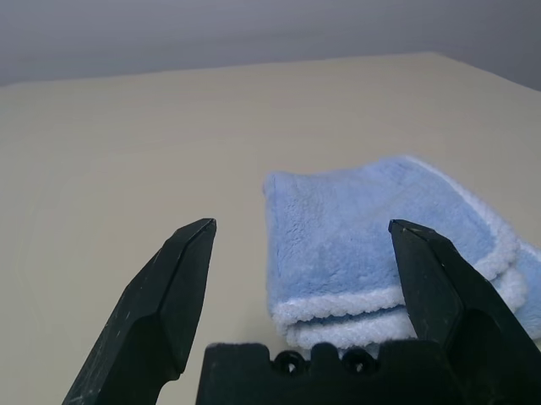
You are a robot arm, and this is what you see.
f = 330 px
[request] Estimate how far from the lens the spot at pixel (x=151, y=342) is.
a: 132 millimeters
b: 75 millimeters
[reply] b
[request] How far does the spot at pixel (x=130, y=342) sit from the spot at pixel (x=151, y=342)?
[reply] 7 millimeters
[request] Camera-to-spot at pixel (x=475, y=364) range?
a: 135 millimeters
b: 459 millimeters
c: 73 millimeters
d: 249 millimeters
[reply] c
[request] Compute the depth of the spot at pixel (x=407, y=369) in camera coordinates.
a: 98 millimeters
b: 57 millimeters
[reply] b
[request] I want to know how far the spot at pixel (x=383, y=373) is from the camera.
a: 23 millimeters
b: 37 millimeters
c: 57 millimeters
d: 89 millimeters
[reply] c
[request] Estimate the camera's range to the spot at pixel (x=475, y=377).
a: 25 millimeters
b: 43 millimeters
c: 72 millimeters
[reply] c
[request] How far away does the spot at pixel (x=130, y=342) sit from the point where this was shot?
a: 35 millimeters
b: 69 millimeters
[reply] b
